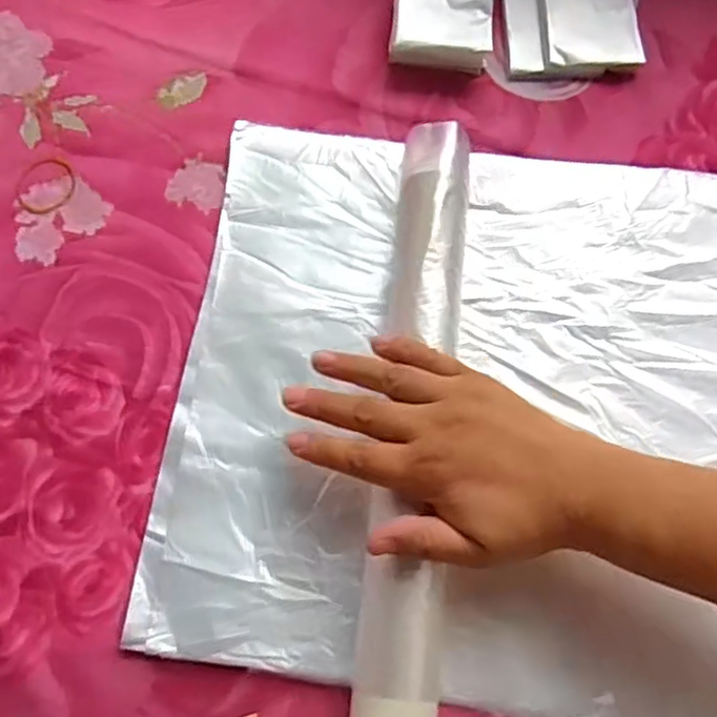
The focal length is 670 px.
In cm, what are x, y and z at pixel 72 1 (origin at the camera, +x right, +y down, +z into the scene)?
(-20.1, -25.1, 45.7)

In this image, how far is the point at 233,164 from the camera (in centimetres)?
41.7

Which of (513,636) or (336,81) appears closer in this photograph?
(513,636)

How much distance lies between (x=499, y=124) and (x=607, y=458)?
0.237 metres

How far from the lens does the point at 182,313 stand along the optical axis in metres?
0.395

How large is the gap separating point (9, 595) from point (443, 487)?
233mm

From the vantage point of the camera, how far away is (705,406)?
37.6 centimetres

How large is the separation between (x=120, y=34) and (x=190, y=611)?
14.83 inches

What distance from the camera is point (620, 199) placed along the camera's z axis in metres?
0.409

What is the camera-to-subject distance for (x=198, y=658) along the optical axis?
339 mm

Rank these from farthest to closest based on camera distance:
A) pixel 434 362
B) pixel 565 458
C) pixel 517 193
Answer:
pixel 517 193, pixel 434 362, pixel 565 458

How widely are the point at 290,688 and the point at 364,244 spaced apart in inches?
9.54

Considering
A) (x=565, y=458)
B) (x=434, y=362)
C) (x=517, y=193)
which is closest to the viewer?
(x=565, y=458)

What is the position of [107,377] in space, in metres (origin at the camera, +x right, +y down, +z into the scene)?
(-0.144, 0.011, 0.384)

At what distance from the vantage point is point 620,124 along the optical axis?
431 mm

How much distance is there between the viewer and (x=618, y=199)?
40.9 cm

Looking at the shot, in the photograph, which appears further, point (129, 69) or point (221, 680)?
point (129, 69)

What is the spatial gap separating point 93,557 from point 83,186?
0.225m

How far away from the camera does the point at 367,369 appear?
33.3cm

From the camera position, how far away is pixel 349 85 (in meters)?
0.441

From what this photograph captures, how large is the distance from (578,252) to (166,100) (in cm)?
28.3

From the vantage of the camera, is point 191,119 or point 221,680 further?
point 191,119

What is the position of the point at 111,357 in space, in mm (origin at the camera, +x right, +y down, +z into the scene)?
(-143, -1, 387)
